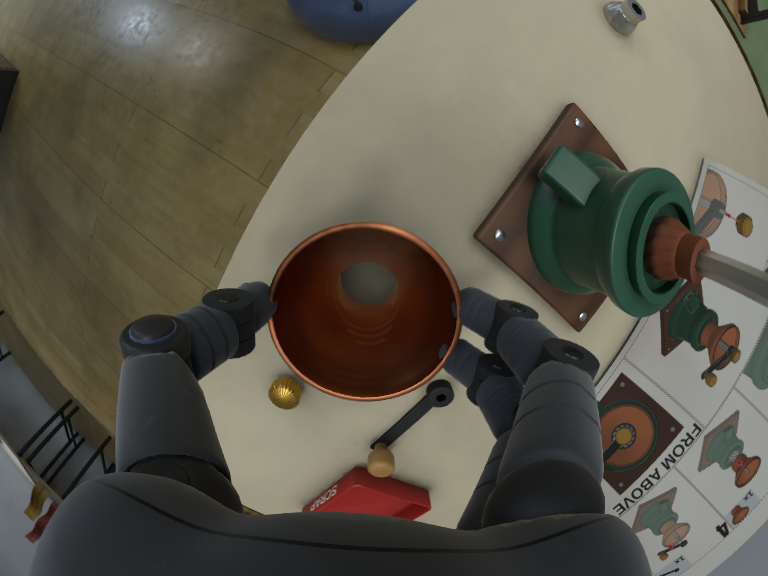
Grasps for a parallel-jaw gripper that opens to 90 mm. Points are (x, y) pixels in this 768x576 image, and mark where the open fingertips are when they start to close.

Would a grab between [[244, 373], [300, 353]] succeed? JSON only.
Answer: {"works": false, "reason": "misses"}

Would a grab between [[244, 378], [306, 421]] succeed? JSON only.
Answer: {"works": false, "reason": "slips"}

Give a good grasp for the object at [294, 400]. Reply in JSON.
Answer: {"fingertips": [[262, 376], [313, 399]]}

